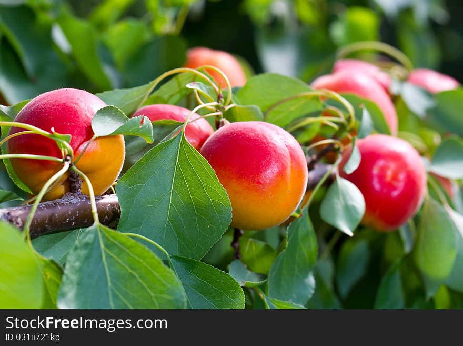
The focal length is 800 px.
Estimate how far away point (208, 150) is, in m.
0.35
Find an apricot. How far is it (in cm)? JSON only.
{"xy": [81, 131], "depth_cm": 32.9}
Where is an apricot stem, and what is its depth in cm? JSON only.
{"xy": [42, 195], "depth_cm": 30.2}
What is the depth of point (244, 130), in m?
0.35
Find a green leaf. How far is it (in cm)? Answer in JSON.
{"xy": [117, 275], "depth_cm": 29.8}
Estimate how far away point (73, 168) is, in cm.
32.2
